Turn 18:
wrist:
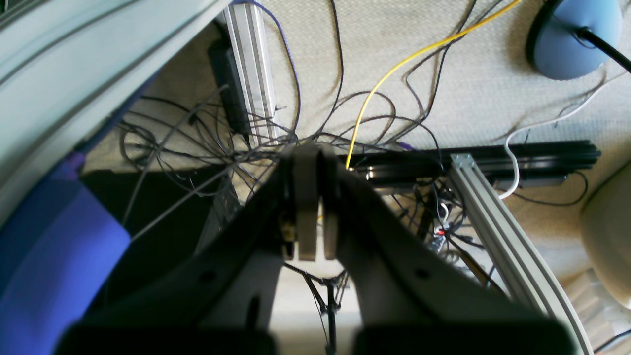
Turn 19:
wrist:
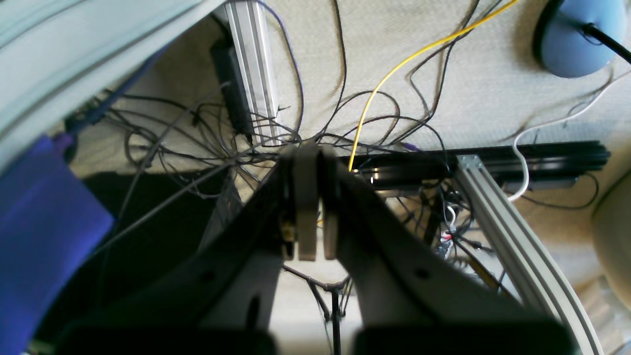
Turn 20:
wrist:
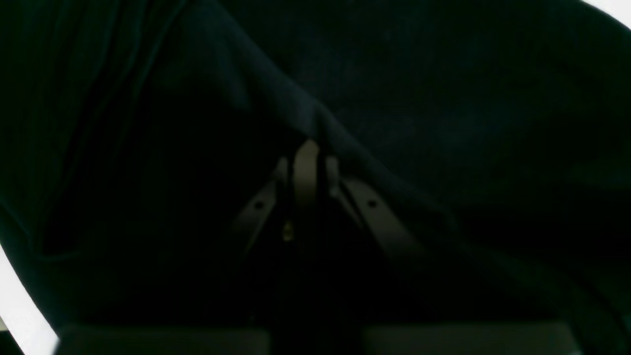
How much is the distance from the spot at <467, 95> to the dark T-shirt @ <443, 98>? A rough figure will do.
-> 1 centimeter
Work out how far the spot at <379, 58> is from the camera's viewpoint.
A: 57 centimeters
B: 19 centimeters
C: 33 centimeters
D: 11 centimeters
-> D
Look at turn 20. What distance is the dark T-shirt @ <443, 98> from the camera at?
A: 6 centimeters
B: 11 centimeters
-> B
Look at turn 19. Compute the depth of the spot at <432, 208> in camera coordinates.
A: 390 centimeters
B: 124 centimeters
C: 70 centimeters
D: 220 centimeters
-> C
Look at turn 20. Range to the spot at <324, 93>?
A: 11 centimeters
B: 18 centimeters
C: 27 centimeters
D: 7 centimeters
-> A
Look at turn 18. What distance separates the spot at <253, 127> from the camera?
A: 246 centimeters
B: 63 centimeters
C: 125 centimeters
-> B
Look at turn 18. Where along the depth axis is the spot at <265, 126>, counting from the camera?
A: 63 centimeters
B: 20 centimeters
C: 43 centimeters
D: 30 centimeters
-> A
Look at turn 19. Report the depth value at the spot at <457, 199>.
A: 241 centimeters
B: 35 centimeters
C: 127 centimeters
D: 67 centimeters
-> D
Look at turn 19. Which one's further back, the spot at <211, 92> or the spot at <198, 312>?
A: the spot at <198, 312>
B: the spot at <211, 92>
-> B
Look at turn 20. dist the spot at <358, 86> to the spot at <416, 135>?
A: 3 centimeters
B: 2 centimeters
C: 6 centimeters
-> A
